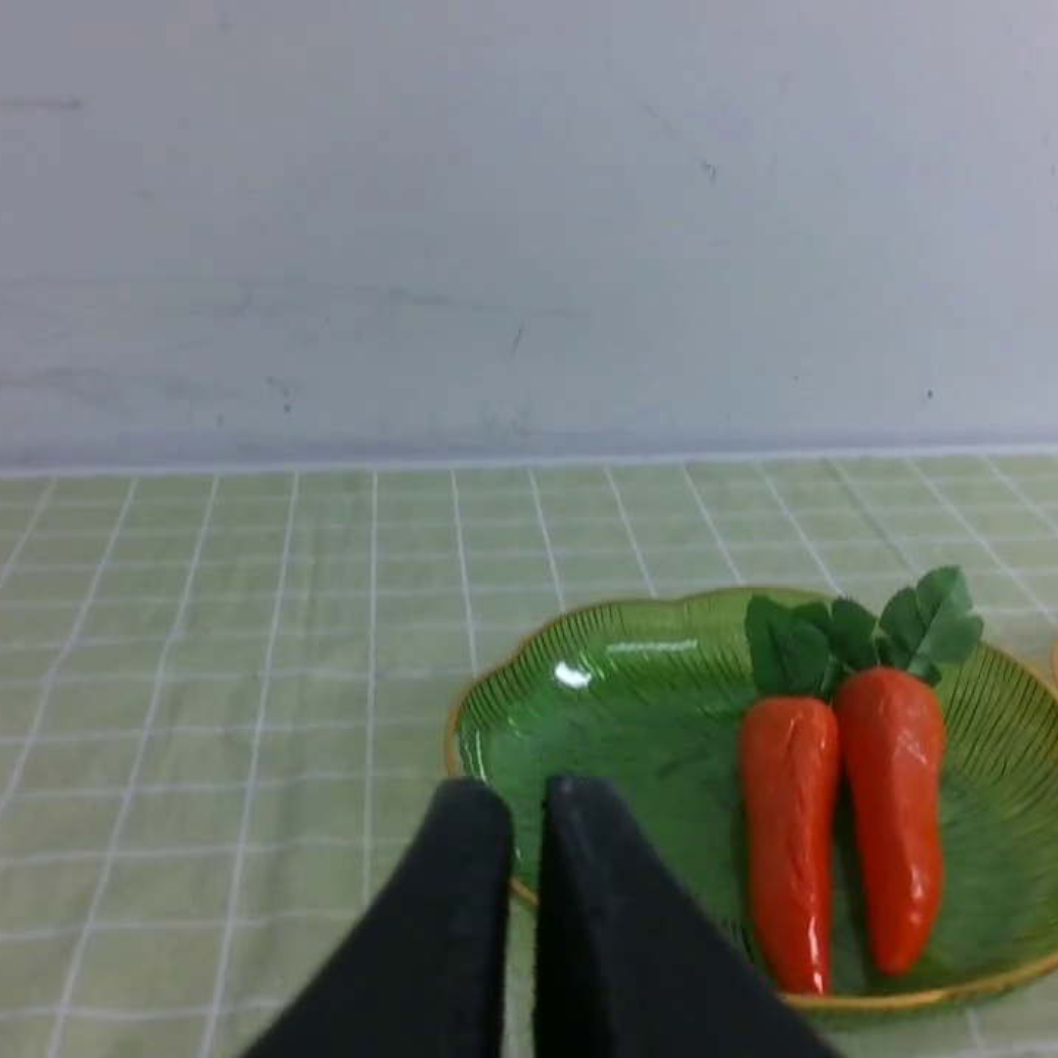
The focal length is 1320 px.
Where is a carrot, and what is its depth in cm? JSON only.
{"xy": [785, 739], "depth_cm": 49.1}
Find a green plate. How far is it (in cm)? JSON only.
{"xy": [616, 700], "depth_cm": 56.9}
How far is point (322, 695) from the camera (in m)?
0.590
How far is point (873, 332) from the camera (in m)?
0.833
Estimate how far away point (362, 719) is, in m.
0.574
